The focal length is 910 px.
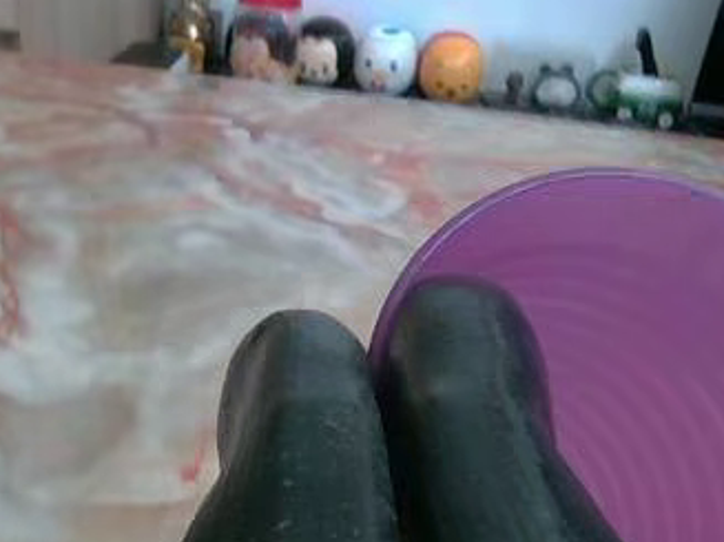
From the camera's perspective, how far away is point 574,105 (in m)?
1.483

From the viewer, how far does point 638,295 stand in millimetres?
136

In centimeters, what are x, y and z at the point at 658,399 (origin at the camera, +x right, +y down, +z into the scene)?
(4.5, 2.0, 13.9)

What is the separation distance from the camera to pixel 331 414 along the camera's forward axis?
7.7cm

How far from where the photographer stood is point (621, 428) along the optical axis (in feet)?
0.463

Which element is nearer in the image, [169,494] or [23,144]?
[169,494]

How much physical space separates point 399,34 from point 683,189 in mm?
1353

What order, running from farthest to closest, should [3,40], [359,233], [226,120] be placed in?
1. [3,40]
2. [226,120]
3. [359,233]

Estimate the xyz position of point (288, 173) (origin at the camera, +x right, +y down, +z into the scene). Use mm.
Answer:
(-53, -68, 637)

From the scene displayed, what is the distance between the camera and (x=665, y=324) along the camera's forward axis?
137 mm

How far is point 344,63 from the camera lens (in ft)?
4.720

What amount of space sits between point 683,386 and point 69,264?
1.282ft

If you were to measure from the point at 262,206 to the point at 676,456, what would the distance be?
1.498ft

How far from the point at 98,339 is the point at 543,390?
0.345 meters

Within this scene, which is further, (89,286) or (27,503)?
(89,286)

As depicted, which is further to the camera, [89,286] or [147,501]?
[89,286]

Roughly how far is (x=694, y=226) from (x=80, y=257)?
0.400 m

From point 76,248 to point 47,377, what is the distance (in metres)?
0.132

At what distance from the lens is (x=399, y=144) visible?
733 millimetres

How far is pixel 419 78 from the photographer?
1.453 m

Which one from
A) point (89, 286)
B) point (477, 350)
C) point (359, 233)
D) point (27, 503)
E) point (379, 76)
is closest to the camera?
point (477, 350)

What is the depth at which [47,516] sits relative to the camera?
0.981 ft

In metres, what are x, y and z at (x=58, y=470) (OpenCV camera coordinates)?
(-0.112, 0.074, 0.320)
